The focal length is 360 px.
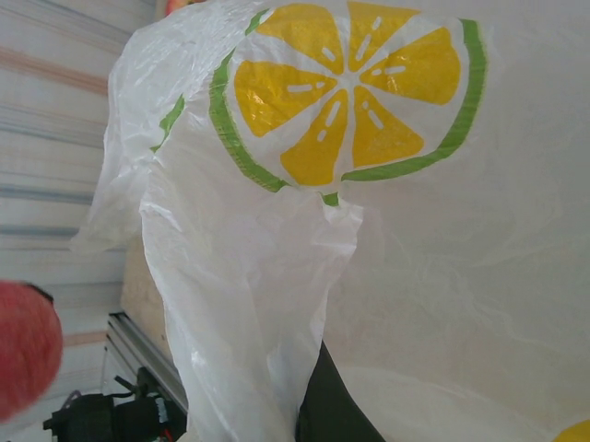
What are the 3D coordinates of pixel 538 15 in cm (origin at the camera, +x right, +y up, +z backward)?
(14.7, 12.1, -21.5)

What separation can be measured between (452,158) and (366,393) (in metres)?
0.190

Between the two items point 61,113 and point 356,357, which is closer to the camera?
point 356,357

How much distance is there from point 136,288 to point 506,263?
63.3 cm

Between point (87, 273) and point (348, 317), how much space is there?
0.653 metres

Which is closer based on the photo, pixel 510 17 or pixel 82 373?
pixel 510 17

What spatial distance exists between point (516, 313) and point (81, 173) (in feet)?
2.490

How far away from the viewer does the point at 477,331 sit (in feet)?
0.758

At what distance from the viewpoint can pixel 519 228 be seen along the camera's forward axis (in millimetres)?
216

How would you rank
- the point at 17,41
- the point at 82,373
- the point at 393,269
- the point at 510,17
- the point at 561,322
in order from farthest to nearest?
the point at 82,373 → the point at 17,41 → the point at 393,269 → the point at 510,17 → the point at 561,322

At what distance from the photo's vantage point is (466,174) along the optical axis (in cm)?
24.0

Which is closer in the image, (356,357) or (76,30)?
(356,357)

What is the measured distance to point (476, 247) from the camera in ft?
0.769

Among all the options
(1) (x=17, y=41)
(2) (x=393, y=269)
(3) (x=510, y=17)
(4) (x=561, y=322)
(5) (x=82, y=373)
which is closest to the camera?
(4) (x=561, y=322)

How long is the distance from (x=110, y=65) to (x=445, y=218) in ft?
2.381

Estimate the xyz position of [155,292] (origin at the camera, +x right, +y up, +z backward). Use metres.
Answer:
(-0.233, -0.125, -0.612)

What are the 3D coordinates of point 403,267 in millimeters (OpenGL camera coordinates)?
(83, -36, -271)

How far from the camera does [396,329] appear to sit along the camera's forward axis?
273 mm

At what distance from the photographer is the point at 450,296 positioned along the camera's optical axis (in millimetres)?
245

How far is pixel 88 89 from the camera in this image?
696 mm

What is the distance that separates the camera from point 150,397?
1.804ft

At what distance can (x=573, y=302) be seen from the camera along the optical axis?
195mm

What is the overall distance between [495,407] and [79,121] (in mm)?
780
